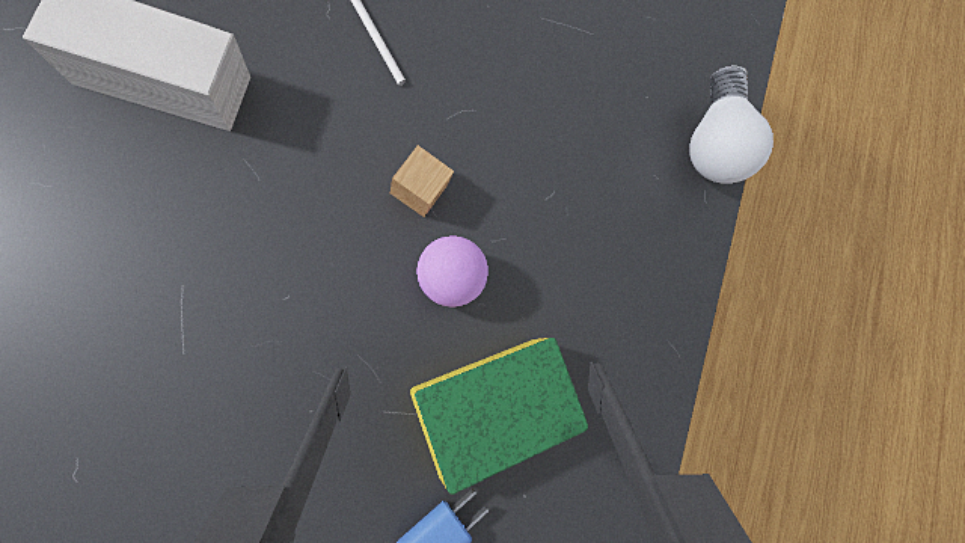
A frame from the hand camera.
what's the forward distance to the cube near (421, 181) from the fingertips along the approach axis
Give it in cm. 14.4 cm ahead.
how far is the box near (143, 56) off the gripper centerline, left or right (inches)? 6.5 in to the left or so.
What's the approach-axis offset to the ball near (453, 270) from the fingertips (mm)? 104 mm along the approach axis.
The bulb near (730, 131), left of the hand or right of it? Should be right.
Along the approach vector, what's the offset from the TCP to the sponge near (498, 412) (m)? Still 0.075 m.
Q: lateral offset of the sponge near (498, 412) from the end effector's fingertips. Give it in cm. 1.6 cm to the right.
